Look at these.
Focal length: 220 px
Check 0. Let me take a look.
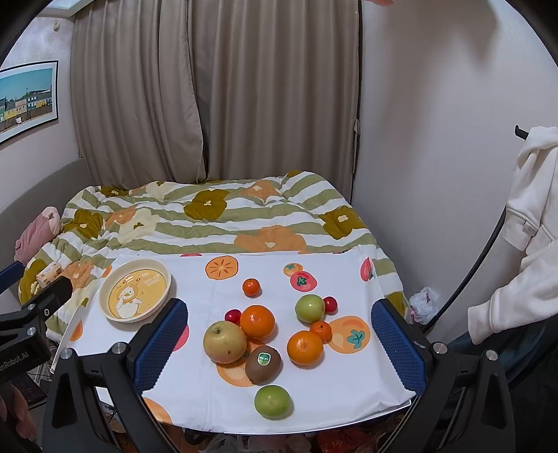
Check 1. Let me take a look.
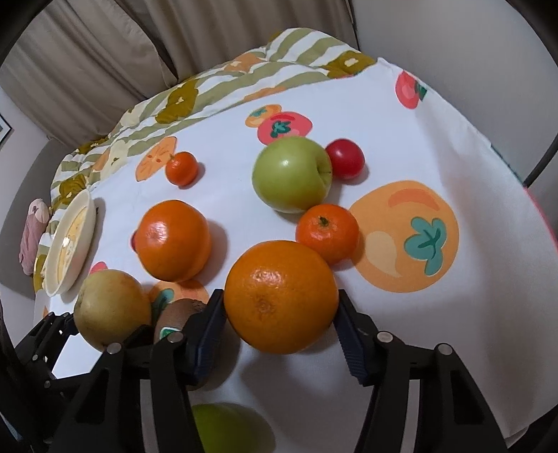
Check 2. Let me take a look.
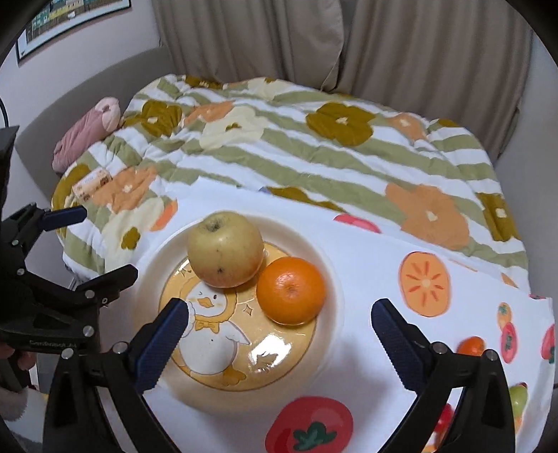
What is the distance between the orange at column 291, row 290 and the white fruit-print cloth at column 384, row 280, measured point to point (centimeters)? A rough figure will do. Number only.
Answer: 12
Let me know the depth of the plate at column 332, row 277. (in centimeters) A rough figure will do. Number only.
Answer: 18
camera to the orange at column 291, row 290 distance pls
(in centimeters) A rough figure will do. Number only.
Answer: 16
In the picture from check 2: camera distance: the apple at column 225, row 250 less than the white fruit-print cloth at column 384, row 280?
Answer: yes
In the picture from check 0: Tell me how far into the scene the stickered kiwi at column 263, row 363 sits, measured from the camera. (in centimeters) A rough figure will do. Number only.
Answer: 28
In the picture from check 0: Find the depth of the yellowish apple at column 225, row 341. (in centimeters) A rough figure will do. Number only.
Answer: 29
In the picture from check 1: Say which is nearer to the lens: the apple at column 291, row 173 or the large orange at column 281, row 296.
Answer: large orange
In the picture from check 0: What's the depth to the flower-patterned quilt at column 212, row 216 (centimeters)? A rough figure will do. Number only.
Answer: 103
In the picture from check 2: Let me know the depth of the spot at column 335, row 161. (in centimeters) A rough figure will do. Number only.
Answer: 62
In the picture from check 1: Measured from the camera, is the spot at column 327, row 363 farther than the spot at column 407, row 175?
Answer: no
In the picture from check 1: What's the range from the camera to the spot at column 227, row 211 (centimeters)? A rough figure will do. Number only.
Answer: 18
